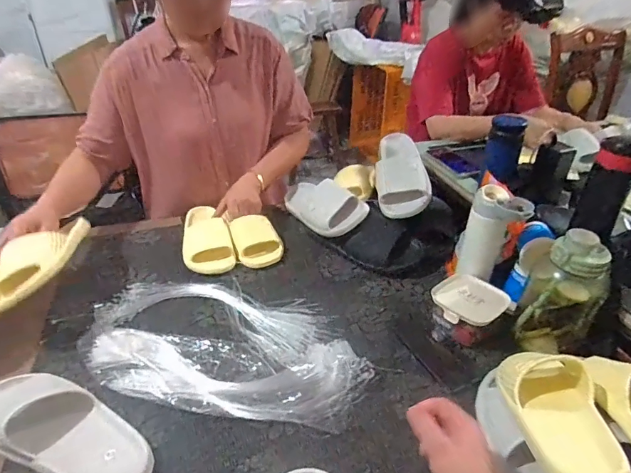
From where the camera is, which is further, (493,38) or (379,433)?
(493,38)

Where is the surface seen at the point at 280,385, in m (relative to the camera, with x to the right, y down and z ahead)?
(-0.051, 0.219, 0.619)

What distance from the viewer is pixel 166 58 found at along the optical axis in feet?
3.048

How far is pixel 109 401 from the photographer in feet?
2.042

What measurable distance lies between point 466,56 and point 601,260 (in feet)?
3.006

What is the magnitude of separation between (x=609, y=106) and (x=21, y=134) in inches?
119.79

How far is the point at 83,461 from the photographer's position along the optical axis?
1.691ft

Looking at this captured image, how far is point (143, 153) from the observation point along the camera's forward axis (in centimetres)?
98.2

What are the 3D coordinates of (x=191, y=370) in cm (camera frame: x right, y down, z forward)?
(-19.0, 20.4, 64.0)

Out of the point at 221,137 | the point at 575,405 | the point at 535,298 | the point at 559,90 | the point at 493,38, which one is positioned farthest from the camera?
the point at 559,90

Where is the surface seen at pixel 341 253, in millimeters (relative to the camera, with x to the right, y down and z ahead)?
(56, 37, 896)

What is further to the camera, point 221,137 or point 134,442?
point 221,137

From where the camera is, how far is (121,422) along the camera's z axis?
0.556 m

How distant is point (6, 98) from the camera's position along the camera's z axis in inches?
81.07

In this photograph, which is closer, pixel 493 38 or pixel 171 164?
pixel 171 164

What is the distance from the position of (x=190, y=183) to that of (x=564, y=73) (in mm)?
2041

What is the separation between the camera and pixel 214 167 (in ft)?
3.320

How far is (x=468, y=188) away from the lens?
0.996m

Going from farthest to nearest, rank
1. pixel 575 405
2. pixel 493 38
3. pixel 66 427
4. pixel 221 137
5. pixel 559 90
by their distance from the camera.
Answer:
pixel 559 90 → pixel 493 38 → pixel 221 137 → pixel 66 427 → pixel 575 405

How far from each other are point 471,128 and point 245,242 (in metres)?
0.737

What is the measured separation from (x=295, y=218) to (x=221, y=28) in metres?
0.451

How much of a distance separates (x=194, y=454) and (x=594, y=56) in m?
2.430

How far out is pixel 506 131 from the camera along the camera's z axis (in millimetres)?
840
